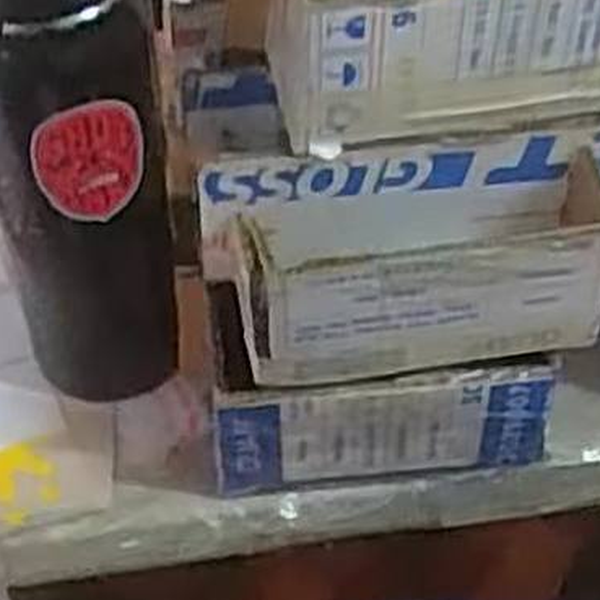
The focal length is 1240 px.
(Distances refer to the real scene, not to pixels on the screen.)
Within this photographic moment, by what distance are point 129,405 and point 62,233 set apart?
97 mm

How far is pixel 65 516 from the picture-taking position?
58.3 centimetres

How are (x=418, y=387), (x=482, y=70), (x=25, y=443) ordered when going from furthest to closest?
(x=25, y=443)
(x=418, y=387)
(x=482, y=70)

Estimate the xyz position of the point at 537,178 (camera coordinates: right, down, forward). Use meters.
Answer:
(0.103, -0.053, 0.543)

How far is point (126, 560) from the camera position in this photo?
60.7 centimetres

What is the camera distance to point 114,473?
0.610 metres

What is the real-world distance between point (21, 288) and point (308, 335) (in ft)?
0.777

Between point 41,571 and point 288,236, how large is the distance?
204mm

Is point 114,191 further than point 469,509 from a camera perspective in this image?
No

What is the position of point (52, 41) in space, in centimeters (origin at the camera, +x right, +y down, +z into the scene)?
(-9.8, -10.2, 50.2)

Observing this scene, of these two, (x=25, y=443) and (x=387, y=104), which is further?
(x=25, y=443)

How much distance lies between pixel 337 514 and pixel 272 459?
2.38 inches

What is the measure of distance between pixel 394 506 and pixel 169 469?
4.42 inches

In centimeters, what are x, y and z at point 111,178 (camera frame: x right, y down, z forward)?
(-7.9, -5.1, 52.5)

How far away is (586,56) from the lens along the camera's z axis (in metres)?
0.495

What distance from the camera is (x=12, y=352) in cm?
66.7

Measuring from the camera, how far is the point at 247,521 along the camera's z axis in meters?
0.594

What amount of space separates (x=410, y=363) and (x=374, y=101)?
114 mm

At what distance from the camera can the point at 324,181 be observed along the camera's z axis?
1.729 feet

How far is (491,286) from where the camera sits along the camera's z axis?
50.6 cm

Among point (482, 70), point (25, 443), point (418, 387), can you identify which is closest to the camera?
point (482, 70)

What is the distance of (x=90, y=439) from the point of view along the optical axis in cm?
62.3

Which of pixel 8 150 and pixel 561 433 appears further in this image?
pixel 561 433
